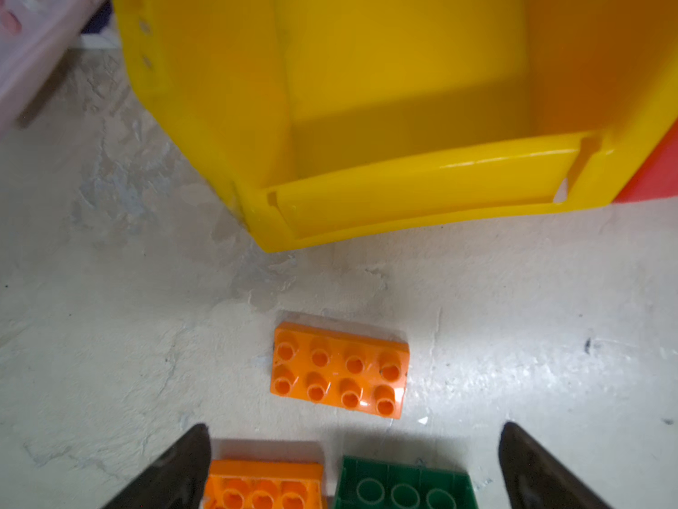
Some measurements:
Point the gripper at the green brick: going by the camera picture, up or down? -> down
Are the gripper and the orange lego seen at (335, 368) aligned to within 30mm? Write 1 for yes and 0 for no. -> 1
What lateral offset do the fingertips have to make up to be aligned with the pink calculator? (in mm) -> 138mm left
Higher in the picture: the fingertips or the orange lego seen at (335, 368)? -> the orange lego seen at (335, 368)
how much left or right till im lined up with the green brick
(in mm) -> 19mm right
